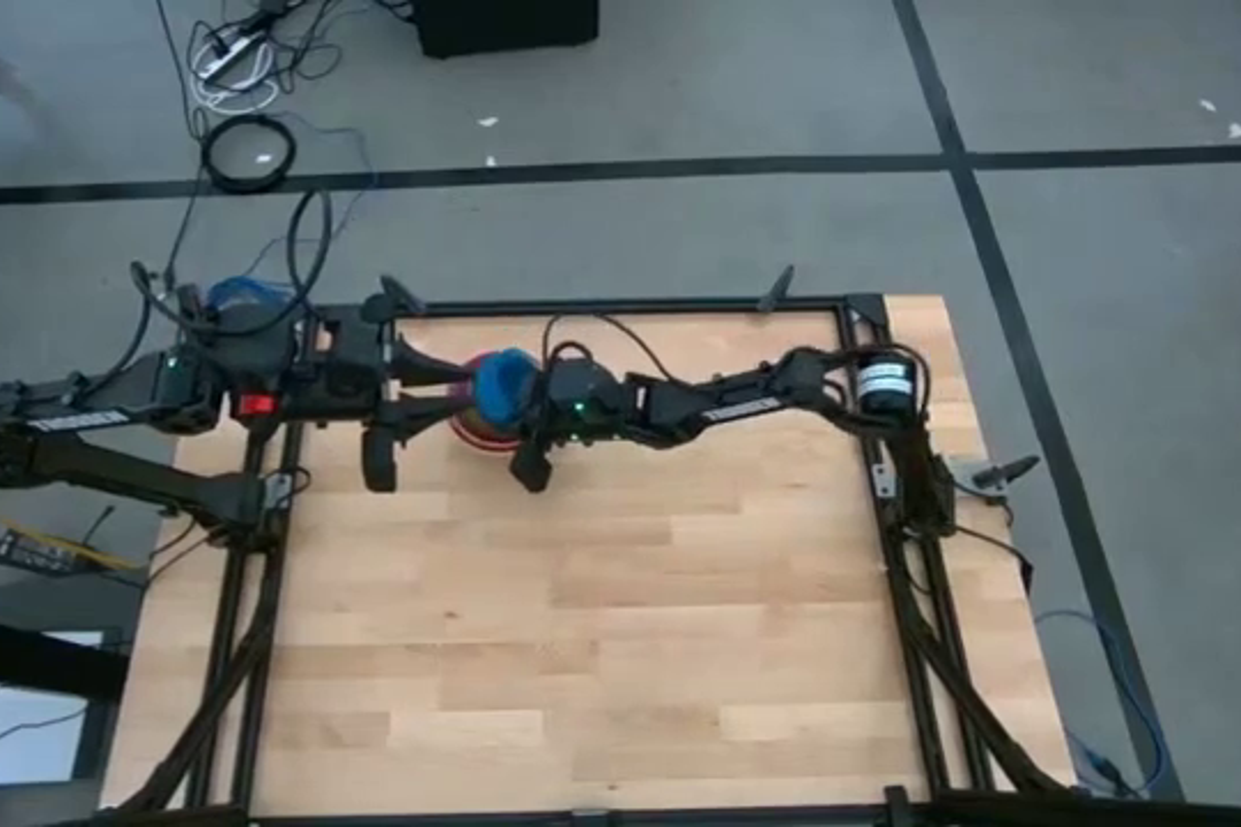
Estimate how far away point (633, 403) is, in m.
0.87
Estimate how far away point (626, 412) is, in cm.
86.2
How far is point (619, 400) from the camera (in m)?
0.86
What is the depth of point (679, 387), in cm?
85.4
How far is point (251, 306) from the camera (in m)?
0.58
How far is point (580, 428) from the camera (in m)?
0.92
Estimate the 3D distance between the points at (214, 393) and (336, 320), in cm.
11.5
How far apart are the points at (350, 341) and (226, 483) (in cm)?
41.4
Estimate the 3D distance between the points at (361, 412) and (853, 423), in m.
0.48
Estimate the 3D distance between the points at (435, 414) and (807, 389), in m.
0.37
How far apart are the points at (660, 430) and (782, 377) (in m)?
0.16
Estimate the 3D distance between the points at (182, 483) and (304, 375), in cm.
33.9
